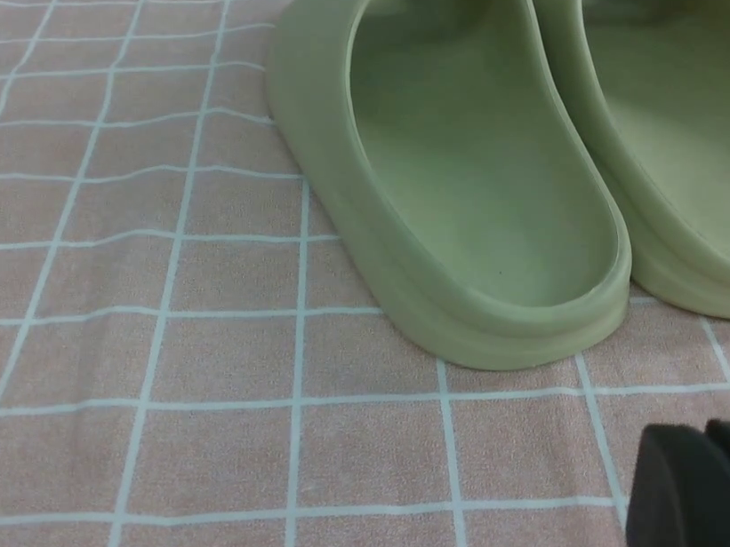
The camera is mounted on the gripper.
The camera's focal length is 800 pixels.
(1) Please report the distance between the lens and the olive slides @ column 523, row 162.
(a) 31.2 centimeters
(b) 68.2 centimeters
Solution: (a) 31.2 centimeters
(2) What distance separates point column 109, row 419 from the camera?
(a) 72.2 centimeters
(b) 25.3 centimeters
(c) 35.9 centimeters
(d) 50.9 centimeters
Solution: (b) 25.3 centimeters
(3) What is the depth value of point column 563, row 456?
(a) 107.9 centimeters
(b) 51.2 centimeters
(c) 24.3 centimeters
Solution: (c) 24.3 centimeters
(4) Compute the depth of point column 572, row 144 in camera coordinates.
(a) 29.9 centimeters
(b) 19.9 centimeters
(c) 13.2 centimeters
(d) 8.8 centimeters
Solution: (a) 29.9 centimeters
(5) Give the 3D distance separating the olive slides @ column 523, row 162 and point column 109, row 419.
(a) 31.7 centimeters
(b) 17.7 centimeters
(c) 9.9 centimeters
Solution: (b) 17.7 centimeters
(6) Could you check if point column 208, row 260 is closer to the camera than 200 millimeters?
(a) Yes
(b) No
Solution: (b) No
